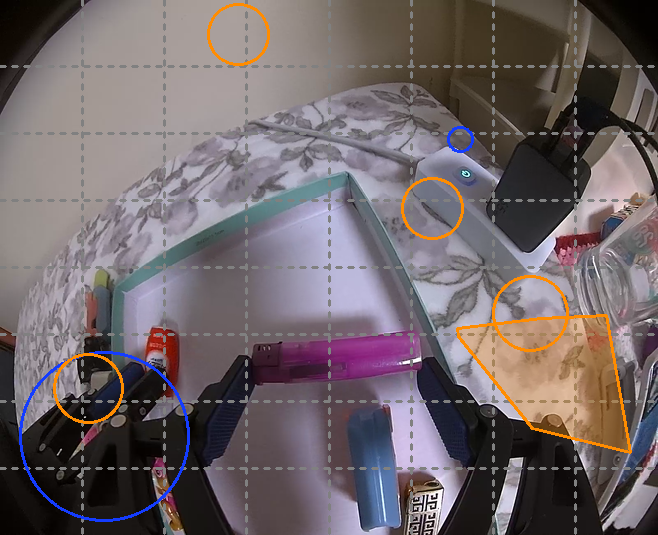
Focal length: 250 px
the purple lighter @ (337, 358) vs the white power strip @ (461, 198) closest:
The purple lighter
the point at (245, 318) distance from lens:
7 in
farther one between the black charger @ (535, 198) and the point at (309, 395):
The point at (309, 395)
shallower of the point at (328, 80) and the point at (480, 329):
The point at (480, 329)
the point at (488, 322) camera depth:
6 in
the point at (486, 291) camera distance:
6 in
